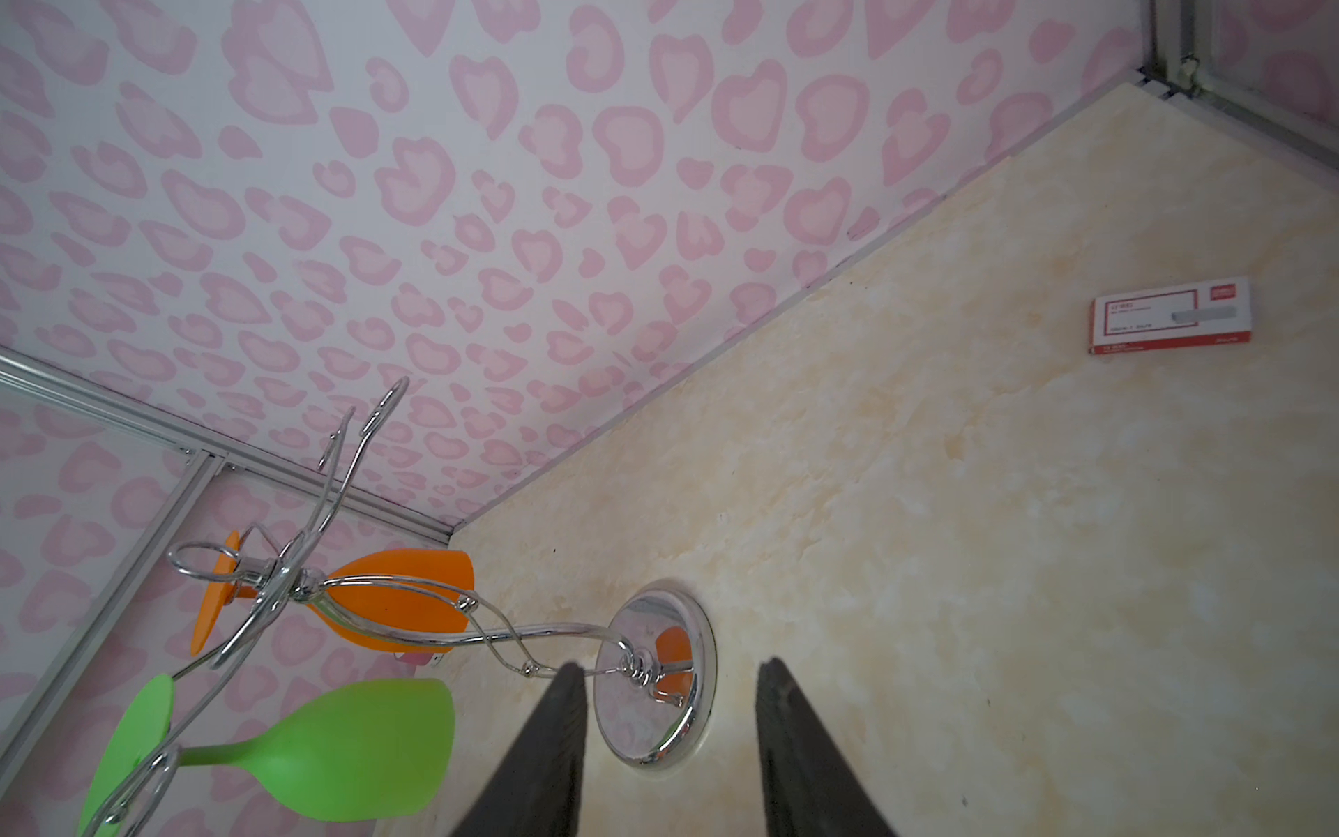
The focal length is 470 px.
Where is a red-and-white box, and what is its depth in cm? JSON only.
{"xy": [1183, 315], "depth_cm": 29.5}
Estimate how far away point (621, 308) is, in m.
0.61
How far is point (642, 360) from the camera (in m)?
0.67
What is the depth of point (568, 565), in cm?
63.2
